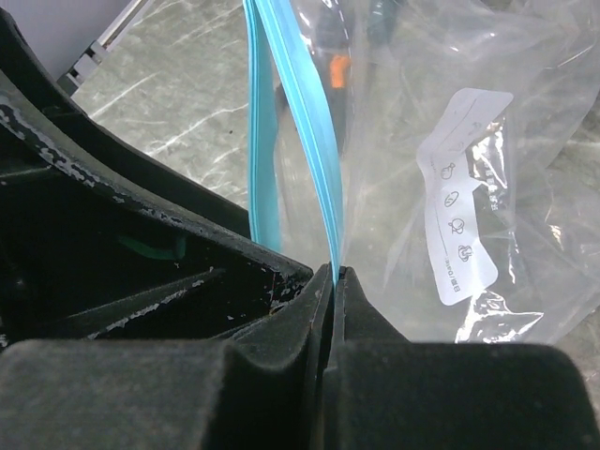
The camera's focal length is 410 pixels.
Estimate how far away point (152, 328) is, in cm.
11.2
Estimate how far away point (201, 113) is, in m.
0.396
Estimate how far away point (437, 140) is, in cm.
34.5
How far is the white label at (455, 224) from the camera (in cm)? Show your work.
Physical size: about 18.2 cm
Edges: (449, 305), (467, 89)
Size in the image = sqrt((467 - 449)^2 + (305 - 89)^2) = 217 px
Distance = focal length * physical size / size in the image = 410 * 18.2 / 217 = 34.4 cm
